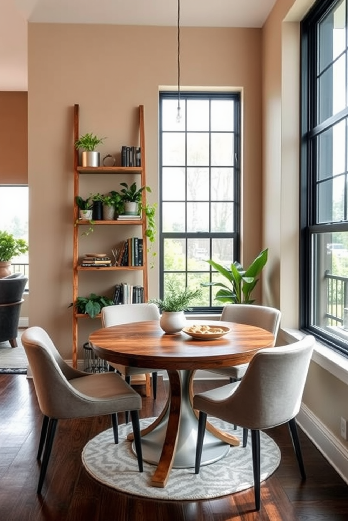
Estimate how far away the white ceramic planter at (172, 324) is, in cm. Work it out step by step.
Endpoints: (159, 321), (185, 321)
True span ≈ 15.7 cm
Span in pixels = 185 - 159 = 26 px
Focal length ≈ 470 px
Distance = focal length * true span / span in pixels = 470 * 15.7 / 26 = 283.8 cm
